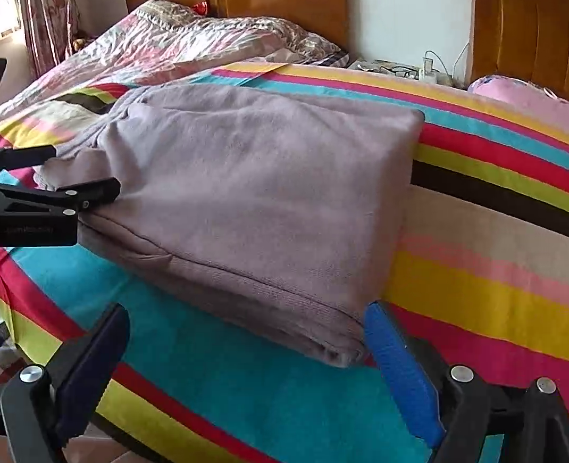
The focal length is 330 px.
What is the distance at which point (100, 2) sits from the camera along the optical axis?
1770mm

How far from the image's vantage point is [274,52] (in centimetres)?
126.8

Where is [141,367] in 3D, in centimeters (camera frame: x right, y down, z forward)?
(-7.8, 7.8, 16.0)

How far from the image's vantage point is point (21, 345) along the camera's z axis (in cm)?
24.2

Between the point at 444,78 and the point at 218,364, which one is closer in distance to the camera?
the point at 218,364

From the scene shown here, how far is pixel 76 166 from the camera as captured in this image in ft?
0.747

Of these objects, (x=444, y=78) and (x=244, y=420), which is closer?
(x=244, y=420)

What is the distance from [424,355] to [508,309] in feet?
0.471

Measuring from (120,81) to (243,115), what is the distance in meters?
1.205

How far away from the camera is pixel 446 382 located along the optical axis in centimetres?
7.3

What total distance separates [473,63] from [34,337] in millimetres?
1659

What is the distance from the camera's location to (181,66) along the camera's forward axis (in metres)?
1.028

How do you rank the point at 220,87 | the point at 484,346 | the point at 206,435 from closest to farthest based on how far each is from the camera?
the point at 206,435, the point at 484,346, the point at 220,87

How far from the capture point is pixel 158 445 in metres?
0.131

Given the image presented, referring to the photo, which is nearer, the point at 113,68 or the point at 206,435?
the point at 206,435

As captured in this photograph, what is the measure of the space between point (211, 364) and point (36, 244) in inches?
4.62

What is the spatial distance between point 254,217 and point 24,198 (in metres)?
0.143

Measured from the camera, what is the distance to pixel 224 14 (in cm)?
156.1

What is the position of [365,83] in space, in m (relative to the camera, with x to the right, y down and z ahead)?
(0.140, -0.243, 0.497)

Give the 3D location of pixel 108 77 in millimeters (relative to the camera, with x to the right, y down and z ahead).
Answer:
(-796, -713, 1233)

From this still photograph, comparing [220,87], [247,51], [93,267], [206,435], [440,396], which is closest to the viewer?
[440,396]

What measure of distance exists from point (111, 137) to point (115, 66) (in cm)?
148.8

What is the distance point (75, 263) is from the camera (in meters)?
0.218
